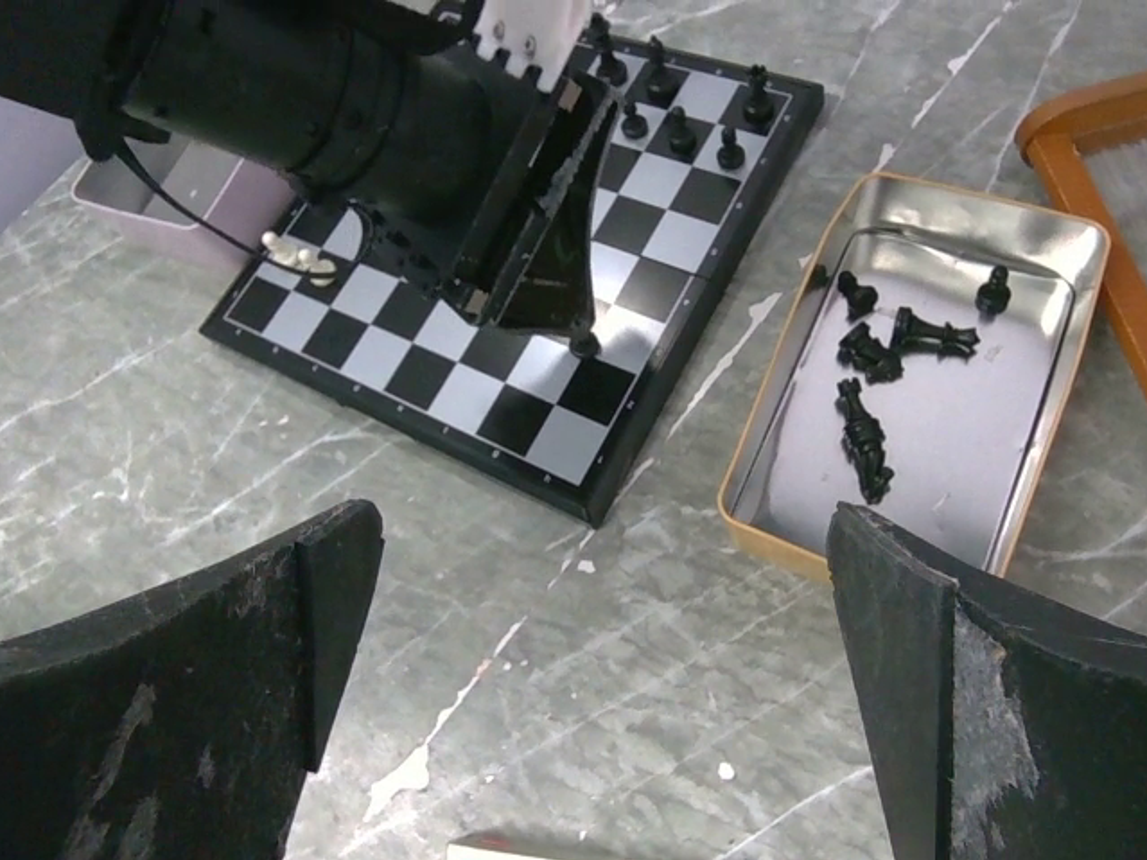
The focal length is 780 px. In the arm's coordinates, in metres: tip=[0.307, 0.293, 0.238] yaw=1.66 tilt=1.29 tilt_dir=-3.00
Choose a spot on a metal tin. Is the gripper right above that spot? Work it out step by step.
Metal tin: pixel (921, 234)
Where the gripper would land: (716, 669)
Error right in the picture ≈ 0.116 m
Error up in the picture ≈ 0.213 m
Picture right, in the arm's axes = (cos(yaw), sin(yaw)) = (cos(1.66), sin(1.66)) = (-0.089, 0.996)
Picture up, in the arm's axes = (-sin(yaw), cos(yaw)) = (-0.996, -0.089)
Move = error right * picture right + error up * picture up = 0.116 * (-0.089, 0.996) + 0.213 * (-0.996, -0.089) = (-0.222, 0.097) m
New position = tip + move = (0.307, 0.293) + (-0.222, 0.097) = (0.085, 0.390) m
Distance to move = sqrt((-0.222)^2 + 0.097^2) = 0.242 m
Lined up (within 0.02 m)? 0.242 >= 0.02, so no
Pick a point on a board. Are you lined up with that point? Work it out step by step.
Board: pixel (541, 413)
Where the gripper would land: (716, 669)
Error right in the picture ≈ -0.083 m
Error up in the picture ≈ 0.126 m
Picture right, in the arm's axes = (cos(yaw), sin(yaw)) = (cos(1.66), sin(1.66)) = (-0.089, 0.996)
Picture up, in the arm's axes = (-sin(yaw), cos(yaw)) = (-0.996, -0.089)
Move = error right * picture right + error up * picture up = -0.083 * (-0.089, 0.996) + 0.126 * (-0.996, -0.089) = (-0.118, -0.094) m
New position = tip + move = (0.307, 0.293) + (-0.118, -0.094) = (0.189, 0.199) m
Distance to move = sqrt((-0.118)^2 + (-0.094)^2) = 0.151 m
Lined up (within 0.02 m)? 0.151 >= 0.02, so no
